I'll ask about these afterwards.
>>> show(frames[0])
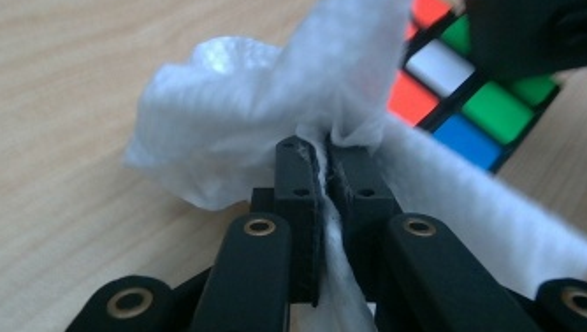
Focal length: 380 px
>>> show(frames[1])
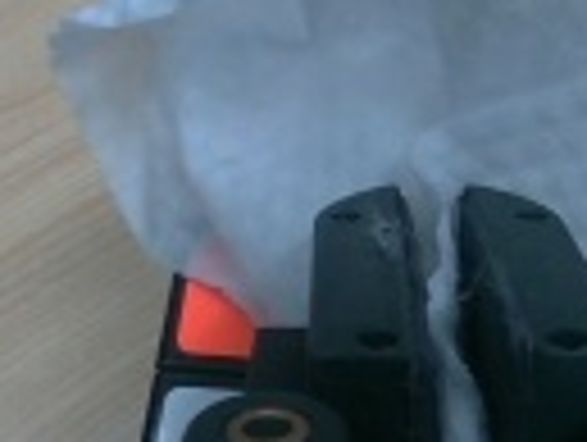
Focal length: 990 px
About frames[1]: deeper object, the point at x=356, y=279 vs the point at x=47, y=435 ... point at x=47, y=435
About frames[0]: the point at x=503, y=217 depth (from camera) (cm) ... 7.8
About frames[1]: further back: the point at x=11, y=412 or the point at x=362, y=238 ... point at x=11, y=412
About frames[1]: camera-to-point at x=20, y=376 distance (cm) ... 17.8
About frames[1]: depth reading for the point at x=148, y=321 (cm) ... 18.0
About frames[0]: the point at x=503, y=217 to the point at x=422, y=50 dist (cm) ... 5.3
